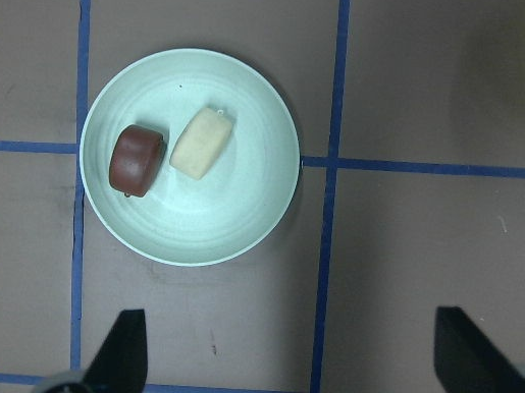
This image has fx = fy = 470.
Give your best guess for how wide the pale green plate is. Roughly is fine.
=> Somewhere near 20 centimetres.
Guess how far the pale green plate is from the lens. Roughly is fine.
=> It's about 46 centimetres away.
